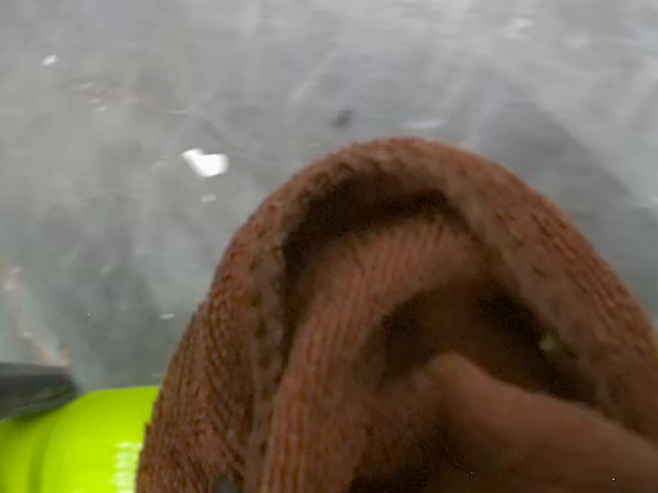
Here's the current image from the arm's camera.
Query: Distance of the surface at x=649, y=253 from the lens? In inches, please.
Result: I'd say 4.3 inches.
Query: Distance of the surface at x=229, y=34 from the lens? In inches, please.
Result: I'd say 5.6 inches.
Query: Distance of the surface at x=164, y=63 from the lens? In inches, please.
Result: I'd say 5.8 inches.
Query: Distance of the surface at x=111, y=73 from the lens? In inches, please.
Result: I'd say 6.1 inches.
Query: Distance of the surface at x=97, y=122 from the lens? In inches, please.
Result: I'd say 6.1 inches.
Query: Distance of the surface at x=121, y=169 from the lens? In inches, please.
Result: I'd say 6.0 inches.
